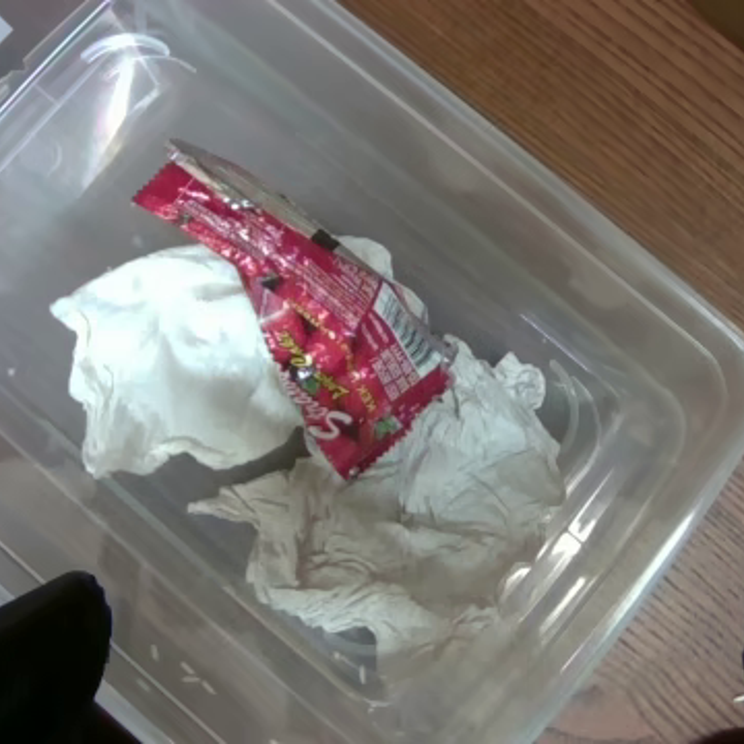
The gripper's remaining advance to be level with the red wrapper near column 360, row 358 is 15.4 cm.
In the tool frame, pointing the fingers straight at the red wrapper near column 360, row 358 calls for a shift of 2.5 cm to the left and 3.2 cm down.
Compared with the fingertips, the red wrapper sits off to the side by 2.5 cm to the left.
